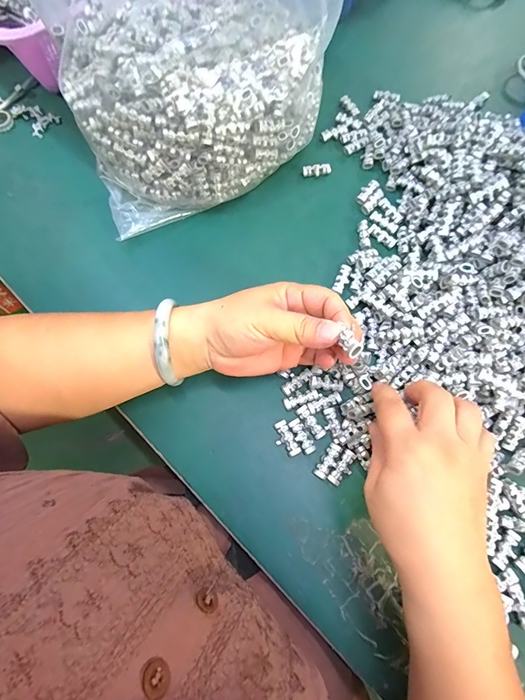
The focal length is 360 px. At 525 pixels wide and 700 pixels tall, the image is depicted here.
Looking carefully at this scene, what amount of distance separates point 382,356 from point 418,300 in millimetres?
61

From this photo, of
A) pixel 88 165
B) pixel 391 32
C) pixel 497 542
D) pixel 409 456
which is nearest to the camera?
pixel 409 456

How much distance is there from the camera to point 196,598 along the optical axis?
188 millimetres

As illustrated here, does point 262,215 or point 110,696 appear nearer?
point 110,696

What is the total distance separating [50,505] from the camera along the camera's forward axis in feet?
0.612

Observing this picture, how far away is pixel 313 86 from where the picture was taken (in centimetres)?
36.4

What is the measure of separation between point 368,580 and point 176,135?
1.267ft

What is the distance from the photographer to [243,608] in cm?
20.3

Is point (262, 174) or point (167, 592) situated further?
point (262, 174)

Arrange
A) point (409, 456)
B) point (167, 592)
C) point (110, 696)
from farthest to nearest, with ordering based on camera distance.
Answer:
1. point (409, 456)
2. point (167, 592)
3. point (110, 696)

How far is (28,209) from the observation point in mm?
363

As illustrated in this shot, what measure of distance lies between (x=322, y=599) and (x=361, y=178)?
0.396 metres

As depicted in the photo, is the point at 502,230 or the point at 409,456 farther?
the point at 502,230

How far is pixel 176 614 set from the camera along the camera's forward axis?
0.176 meters

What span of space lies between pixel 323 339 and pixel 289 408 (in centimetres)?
9.5

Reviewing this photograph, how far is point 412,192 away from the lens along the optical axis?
0.377m

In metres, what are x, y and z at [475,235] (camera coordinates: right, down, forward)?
(0.195, -0.105, 0.333)

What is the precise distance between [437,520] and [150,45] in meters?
0.396

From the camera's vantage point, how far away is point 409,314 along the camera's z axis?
0.326 m

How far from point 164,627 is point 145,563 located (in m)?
0.030

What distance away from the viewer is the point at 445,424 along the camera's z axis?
23.8cm

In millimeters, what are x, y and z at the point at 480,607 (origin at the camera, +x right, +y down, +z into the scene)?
(119, 141, 199)

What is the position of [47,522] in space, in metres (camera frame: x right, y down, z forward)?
(-0.105, 0.084, 0.177)
